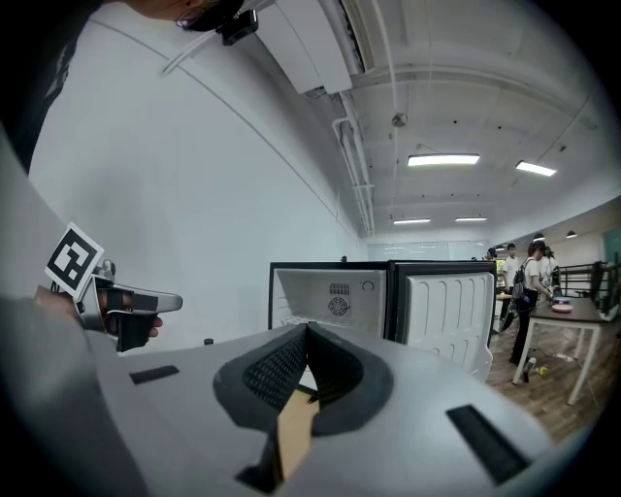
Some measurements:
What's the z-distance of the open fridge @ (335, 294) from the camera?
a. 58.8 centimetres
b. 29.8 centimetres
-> a
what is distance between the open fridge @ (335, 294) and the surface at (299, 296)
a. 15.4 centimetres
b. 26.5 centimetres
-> a
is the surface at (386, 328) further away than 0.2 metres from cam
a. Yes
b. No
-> a
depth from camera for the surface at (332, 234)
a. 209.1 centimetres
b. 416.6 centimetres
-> a
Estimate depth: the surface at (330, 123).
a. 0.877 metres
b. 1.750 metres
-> b
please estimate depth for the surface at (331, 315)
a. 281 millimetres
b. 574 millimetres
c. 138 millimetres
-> b
